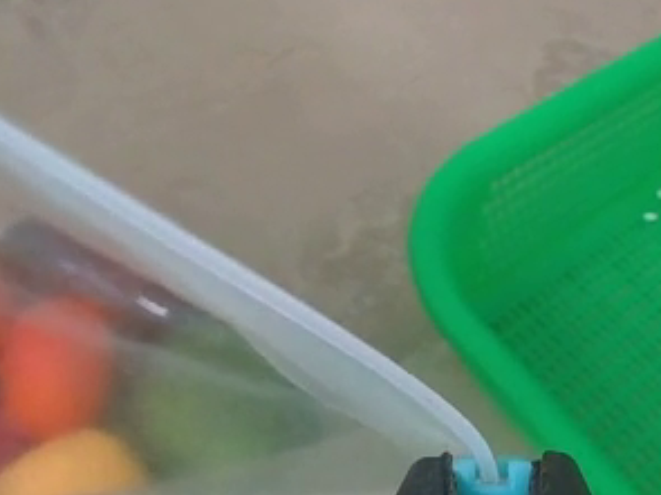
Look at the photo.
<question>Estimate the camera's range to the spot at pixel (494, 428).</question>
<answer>About 41.7 centimeters from the camera.</answer>
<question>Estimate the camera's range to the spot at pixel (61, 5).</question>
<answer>About 54.3 centimeters from the camera.</answer>
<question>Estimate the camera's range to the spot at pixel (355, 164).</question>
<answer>About 49.6 centimeters from the camera.</answer>
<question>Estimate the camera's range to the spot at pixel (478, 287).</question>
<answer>About 43.6 centimeters from the camera.</answer>
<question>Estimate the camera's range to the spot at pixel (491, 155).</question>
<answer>About 38.4 centimeters from the camera.</answer>
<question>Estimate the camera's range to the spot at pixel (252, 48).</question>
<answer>About 53.6 centimeters from the camera.</answer>
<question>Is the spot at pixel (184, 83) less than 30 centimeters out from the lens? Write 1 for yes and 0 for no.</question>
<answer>0</answer>
